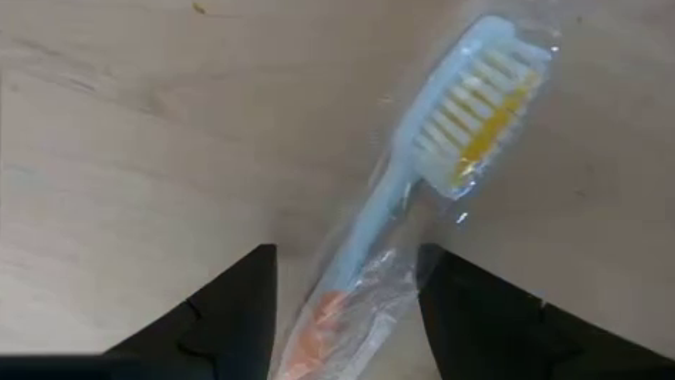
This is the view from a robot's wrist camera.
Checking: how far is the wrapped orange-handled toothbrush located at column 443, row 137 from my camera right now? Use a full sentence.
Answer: The depth of the wrapped orange-handled toothbrush located at column 443, row 137 is 8.7 cm.
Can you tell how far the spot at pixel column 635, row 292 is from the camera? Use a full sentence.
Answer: The spot at pixel column 635, row 292 lies at roughly 10.0 cm from the camera.
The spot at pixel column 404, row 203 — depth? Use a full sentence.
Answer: From where the picture was taken, the spot at pixel column 404, row 203 is about 9.3 cm away.
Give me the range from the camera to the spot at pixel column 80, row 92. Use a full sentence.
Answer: The distance between the lens and the spot at pixel column 80, row 92 is 8.5 cm.
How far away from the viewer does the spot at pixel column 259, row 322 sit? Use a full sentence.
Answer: Looking through the camera, the spot at pixel column 259, row 322 is about 8.1 cm away.
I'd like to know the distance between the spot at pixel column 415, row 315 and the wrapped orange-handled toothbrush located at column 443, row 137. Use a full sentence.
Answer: In the real scene, the spot at pixel column 415, row 315 and the wrapped orange-handled toothbrush located at column 443, row 137 are separated by 4.1 cm, point to point.
